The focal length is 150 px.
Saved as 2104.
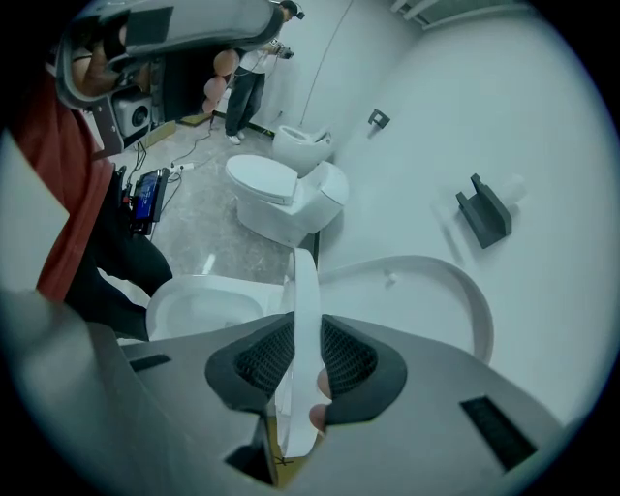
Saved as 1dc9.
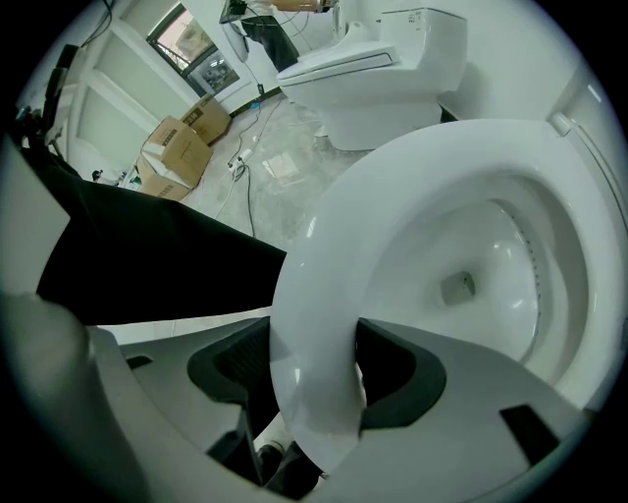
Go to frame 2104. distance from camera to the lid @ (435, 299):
8.9 inches
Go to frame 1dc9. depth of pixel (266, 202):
27.5 inches
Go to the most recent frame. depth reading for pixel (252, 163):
33.5 inches
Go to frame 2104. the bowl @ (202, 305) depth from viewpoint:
19.8 inches
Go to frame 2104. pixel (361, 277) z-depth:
15.1 inches
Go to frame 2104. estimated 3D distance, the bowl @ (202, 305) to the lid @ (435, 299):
29.9 inches
